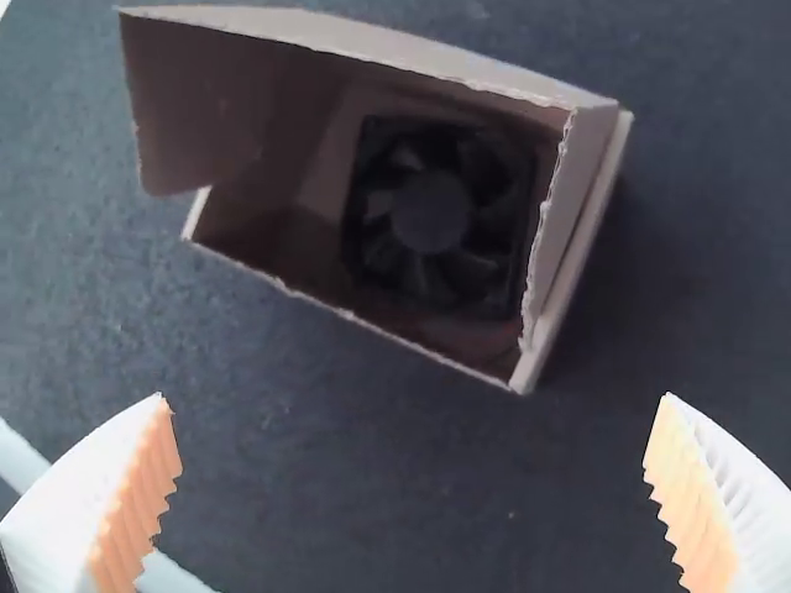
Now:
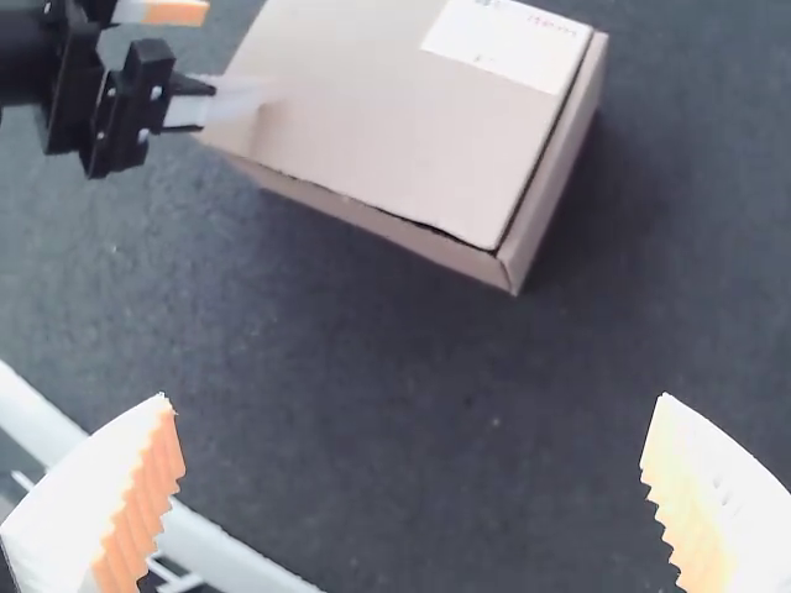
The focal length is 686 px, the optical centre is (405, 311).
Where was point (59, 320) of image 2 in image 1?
[69, 397]
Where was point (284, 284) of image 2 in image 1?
[295, 374]
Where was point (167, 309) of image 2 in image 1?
[177, 394]
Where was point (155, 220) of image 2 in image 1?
[157, 300]
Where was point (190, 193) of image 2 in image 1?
[192, 272]
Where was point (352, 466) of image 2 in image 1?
[371, 553]
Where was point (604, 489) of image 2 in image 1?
[617, 574]
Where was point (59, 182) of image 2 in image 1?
[57, 251]
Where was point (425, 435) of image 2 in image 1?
[442, 526]
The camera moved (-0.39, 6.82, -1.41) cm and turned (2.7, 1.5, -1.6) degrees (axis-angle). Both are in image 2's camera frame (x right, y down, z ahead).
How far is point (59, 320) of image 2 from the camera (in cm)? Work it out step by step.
Match in image 1: (69, 397)
Lens distortion: too large to triangulate
Depth ≈ 43.3 cm
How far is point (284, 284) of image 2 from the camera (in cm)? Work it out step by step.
Match in image 1: (295, 374)
Lens distortion: small
Corrected for the turn = (295, 374) rotated by (-2.7, -1.5, 1.6) degrees = (274, 404)
Shift in y = 404 - 284 = 120 px
Pixels from centre = 404 - 311 = 93 px
Depth = (focal length × move down - pixels from centre × move ahead) / shift = (686 × 6.82 - 93 × (-1.41)) / 120 = (4678.52 - (-131.13)) / 120 = 4809.65 / 120 = 40.1 cm
